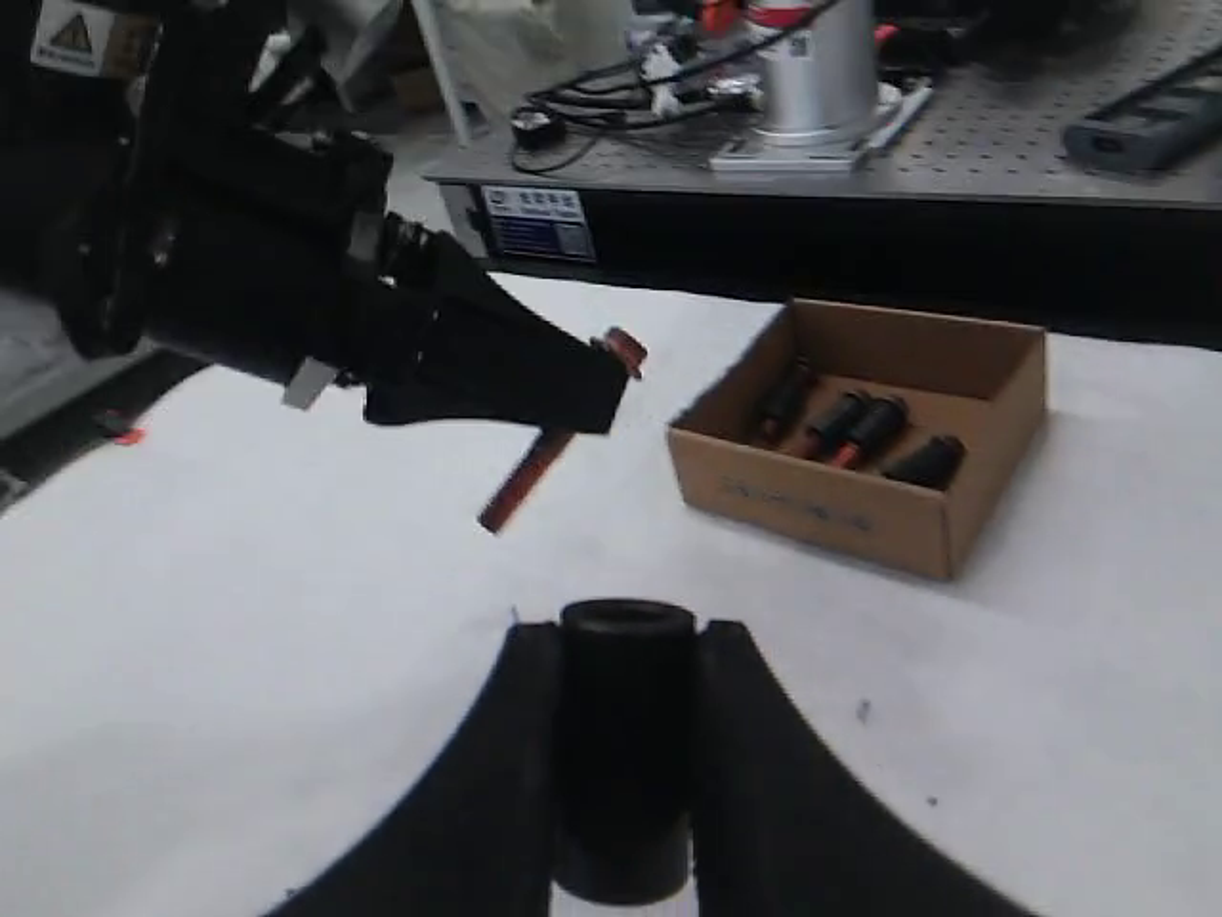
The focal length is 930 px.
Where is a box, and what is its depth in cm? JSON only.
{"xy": [821, 501], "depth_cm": 44.9}
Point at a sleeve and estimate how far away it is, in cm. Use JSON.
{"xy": [625, 747], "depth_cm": 10.2}
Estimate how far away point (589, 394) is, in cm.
29.2
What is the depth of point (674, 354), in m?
0.652
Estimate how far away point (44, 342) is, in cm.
219.4
